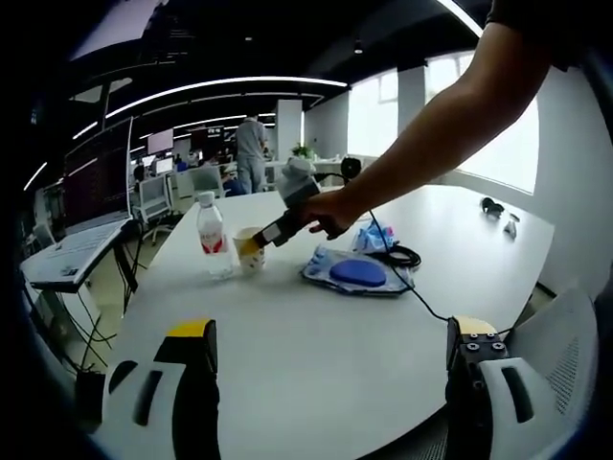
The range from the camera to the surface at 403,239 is 0.567 m.
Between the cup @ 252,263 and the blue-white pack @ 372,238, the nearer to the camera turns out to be the cup.
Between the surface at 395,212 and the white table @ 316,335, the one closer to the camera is the white table @ 316,335.
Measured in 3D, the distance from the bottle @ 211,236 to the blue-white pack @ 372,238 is 0.341 m.
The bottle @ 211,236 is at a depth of 0.331 m.
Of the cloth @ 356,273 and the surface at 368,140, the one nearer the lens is the cloth @ 356,273.
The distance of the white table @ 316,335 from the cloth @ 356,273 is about 0.160 m.
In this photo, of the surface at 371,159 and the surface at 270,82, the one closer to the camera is the surface at 371,159.
